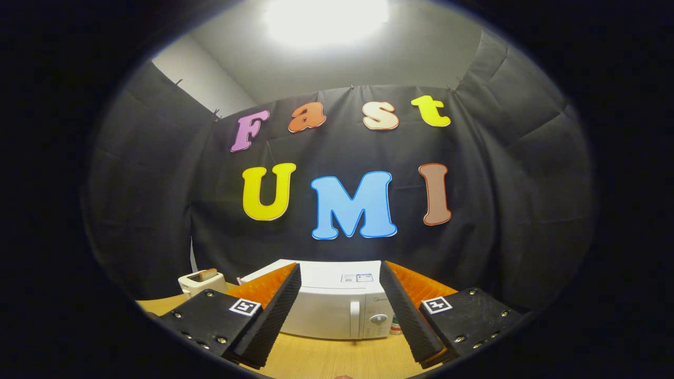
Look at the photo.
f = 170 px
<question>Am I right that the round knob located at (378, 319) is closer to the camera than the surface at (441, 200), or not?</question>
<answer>yep</answer>
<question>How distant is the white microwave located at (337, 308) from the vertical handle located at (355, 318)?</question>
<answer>5.3 centimeters</answer>
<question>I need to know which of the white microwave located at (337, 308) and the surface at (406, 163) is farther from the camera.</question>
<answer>the surface at (406, 163)</answer>
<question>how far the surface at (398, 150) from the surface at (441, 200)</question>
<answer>31.7 centimeters</answer>
